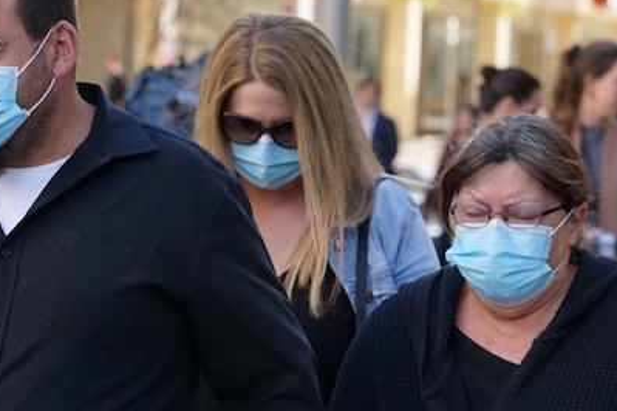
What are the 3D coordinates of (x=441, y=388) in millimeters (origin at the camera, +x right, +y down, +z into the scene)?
(214, 294, 3710)

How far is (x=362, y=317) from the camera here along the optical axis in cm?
475

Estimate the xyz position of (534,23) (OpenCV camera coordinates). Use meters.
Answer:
(6.36, -5.12, 65.33)

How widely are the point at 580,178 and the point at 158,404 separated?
814mm

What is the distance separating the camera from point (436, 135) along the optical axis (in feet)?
188

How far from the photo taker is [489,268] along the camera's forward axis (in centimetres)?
366

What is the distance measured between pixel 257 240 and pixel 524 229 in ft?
1.41

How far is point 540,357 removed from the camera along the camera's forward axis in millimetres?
3680

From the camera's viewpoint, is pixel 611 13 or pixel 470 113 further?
pixel 611 13

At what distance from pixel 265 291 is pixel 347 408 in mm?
303

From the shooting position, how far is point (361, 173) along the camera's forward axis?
4787 mm

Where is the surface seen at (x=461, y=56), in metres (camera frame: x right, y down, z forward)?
(4.11, -4.01, 62.23)

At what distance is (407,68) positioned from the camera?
56.2m

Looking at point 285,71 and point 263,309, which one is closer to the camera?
point 263,309

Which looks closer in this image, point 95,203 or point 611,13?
point 95,203

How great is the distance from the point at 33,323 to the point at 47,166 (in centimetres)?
29

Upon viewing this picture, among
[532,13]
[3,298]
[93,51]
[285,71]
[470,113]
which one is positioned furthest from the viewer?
[532,13]

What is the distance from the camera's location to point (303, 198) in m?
4.80

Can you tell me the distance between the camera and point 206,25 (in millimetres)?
39360

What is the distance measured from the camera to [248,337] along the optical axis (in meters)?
3.65

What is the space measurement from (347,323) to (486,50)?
188 feet

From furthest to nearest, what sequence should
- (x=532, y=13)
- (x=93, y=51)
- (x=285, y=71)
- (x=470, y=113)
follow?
(x=532, y=13)
(x=93, y=51)
(x=470, y=113)
(x=285, y=71)

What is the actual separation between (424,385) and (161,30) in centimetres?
3423
